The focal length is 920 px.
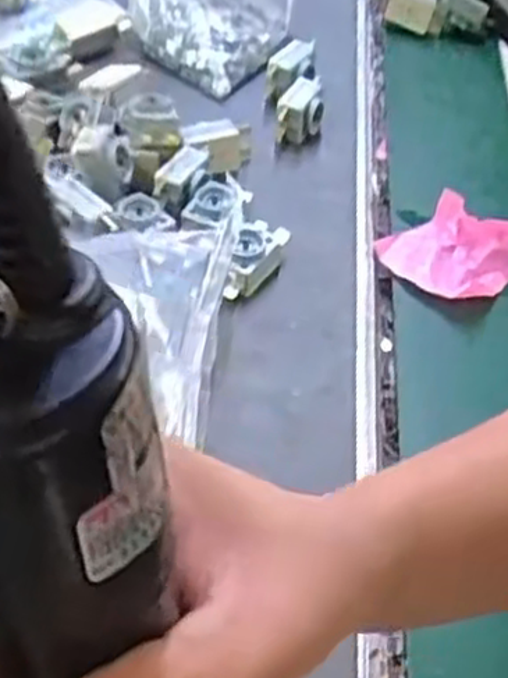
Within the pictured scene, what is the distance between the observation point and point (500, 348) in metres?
0.562

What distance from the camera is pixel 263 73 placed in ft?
2.184

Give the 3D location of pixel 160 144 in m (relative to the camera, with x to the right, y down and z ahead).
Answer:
(-0.054, -0.114, 0.577)

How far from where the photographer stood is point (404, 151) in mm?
698

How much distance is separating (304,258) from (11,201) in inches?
17.49

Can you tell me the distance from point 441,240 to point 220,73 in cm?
19.4

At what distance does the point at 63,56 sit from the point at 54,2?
0.092 meters

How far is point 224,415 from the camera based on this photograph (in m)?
0.469

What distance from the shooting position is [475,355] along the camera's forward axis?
55.7cm

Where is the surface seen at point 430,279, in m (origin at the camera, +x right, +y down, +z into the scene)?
(0.115, -0.038, 0.596)

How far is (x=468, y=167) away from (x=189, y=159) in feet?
0.724

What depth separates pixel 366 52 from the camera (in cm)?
77.9

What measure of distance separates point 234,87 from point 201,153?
10.5cm

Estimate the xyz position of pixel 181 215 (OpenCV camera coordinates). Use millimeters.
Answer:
(-41, -70, 554)

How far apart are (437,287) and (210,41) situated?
0.789ft

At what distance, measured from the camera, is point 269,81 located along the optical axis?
66.0 cm

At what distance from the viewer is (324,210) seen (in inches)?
23.33

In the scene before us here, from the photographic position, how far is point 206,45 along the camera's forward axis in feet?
2.204
